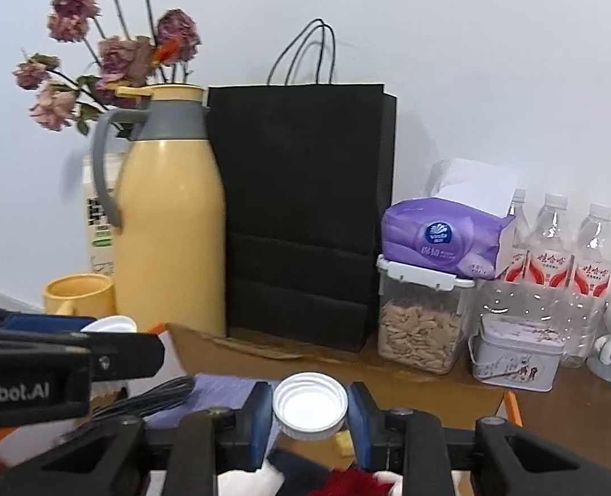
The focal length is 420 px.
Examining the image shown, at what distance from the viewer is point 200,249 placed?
457mm

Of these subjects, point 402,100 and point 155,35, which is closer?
point 155,35

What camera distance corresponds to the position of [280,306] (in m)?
0.55

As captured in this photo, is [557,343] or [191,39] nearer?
[557,343]

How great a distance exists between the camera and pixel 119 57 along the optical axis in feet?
1.48

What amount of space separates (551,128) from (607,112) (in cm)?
9.4

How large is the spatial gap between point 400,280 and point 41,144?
0.87 metres

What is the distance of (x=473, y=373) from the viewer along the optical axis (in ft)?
1.51

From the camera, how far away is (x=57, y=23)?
1.598 feet

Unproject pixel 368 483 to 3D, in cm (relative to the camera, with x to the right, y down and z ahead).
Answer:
(3.6, 13.2, 20.9)

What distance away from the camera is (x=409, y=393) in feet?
1.07

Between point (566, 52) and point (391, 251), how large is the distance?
38.5 centimetres

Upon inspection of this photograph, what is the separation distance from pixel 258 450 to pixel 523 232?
0.52 meters

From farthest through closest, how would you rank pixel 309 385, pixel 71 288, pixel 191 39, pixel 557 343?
pixel 71 288
pixel 191 39
pixel 557 343
pixel 309 385

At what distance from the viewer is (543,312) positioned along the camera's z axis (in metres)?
0.49

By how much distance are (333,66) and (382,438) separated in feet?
1.90

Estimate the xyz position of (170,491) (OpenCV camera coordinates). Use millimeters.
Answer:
(-23, 40, 59)

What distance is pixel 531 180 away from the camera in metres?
0.51

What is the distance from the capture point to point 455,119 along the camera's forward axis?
0.53 metres

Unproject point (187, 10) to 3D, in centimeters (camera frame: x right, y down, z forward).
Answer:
(-20.5, -42.4, 63.6)

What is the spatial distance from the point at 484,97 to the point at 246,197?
351 millimetres

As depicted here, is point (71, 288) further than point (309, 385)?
Yes

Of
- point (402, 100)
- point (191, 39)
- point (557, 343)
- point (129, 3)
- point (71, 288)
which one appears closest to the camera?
point (557, 343)
